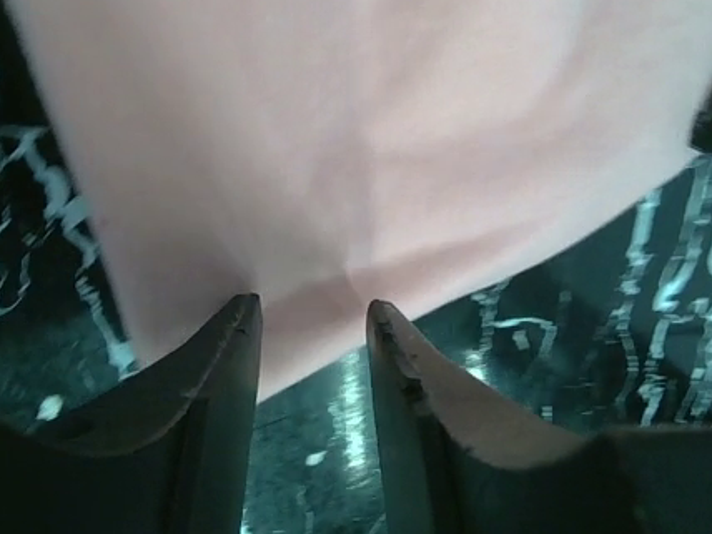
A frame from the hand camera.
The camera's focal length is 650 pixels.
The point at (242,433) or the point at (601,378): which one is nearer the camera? That would be the point at (242,433).
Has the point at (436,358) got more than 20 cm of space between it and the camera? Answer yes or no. no
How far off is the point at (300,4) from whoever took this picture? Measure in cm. It's 13.4 cm away.
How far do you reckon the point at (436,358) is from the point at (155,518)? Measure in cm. Close to 5.3 cm.
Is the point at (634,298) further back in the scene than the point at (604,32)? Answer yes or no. yes
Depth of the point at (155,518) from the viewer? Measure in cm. I'd say 6.8 cm.
